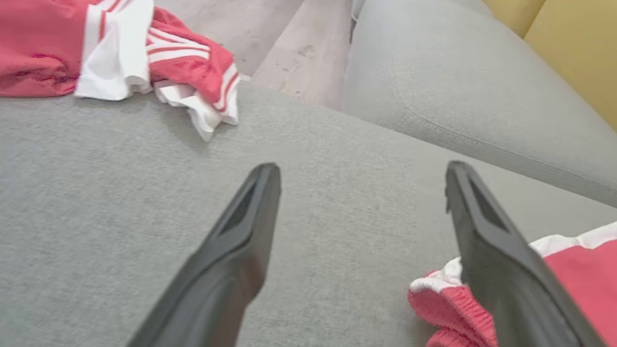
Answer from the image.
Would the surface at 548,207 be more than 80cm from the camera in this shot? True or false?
false

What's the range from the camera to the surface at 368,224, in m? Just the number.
0.299

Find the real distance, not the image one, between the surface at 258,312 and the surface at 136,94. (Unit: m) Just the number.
0.216

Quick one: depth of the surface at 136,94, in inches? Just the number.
13.9

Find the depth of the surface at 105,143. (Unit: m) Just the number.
0.297

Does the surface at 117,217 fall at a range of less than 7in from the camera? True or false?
false

